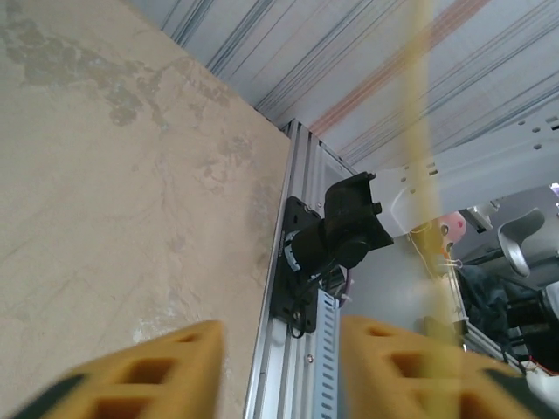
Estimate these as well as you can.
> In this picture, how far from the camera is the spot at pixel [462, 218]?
87.2 centimeters
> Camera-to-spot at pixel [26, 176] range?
28.8 centimeters
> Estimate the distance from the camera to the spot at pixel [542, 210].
223.7 centimeters
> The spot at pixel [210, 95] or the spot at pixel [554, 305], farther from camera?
The spot at pixel [554, 305]
